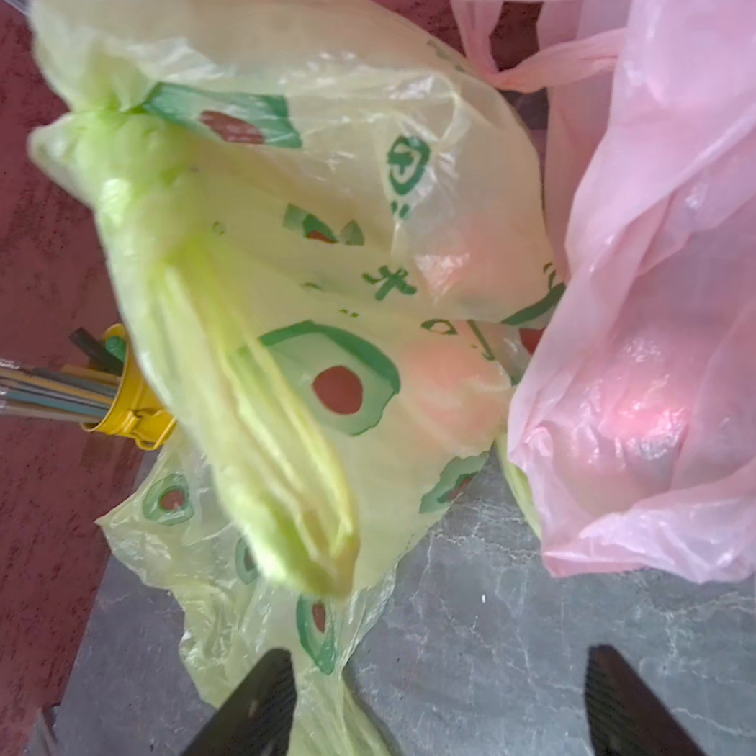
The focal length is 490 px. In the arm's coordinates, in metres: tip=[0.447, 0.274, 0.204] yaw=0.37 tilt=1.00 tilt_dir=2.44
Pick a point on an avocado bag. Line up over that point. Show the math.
Avocado bag: at (297, 165)
Spot straight below the gripper: (665, 637)
Offset right in the picture ~ -0.047 m
Offset up in the picture ~ 0.139 m
Picture right, in the arm's axes = (cos(yaw), sin(yaw)) = (cos(0.37), sin(0.37)) = (0.932, 0.362)
Picture up, in the arm's axes = (-sin(yaw), cos(yaw)) = (-0.362, 0.932)
Move = offset right * picture right + offset up * picture up = -0.047 * (0.932, 0.362) + 0.139 * (-0.362, 0.932) = (-0.094, 0.113) m
New position = tip + move = (0.447, 0.274) + (-0.094, 0.113) = (0.353, 0.387) m
Distance to move = sqrt((-0.094)**2 + 0.113**2) = 0.147 m
Lined up to begin with (within 0.02 m)? 0.147 >= 0.02, so no
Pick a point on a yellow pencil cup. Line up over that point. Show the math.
Yellow pencil cup: at (139, 420)
Spot straight below the gripper: (665, 637)
Offset right in the picture ~ -0.381 m
Offset up in the picture ~ 0.151 m
Picture right, in the arm's axes = (cos(yaw), sin(yaw)) = (cos(0.37), sin(0.37)) = (0.932, 0.362)
Picture up, in the arm's axes = (-sin(yaw), cos(yaw)) = (-0.362, 0.932)
Move = offset right * picture right + offset up * picture up = -0.381 * (0.932, 0.362) + 0.151 * (-0.362, 0.932) = (-0.410, 0.003) m
New position = tip + move = (0.447, 0.274) + (-0.410, 0.003) = (0.037, 0.277) m
Distance to move = sqrt((-0.410)**2 + 0.003**2) = 0.410 m
Lined up to begin with (within 0.02 m)? 0.410 >= 0.02, so no
